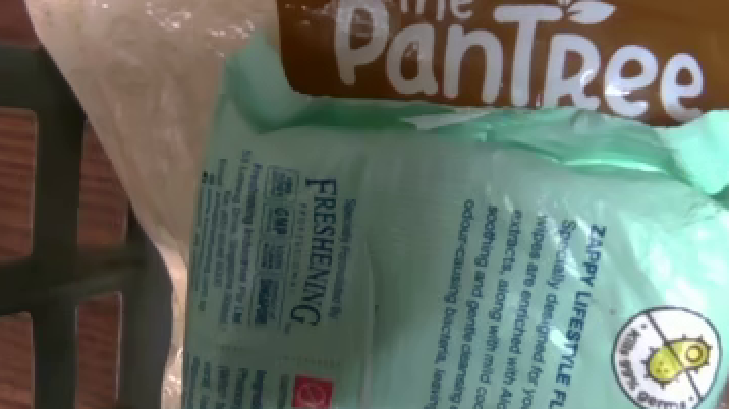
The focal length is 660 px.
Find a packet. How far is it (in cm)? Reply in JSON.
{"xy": [479, 273], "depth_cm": 8.2}
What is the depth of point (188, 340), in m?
0.09
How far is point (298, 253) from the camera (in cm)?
8.8
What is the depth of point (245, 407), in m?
0.09
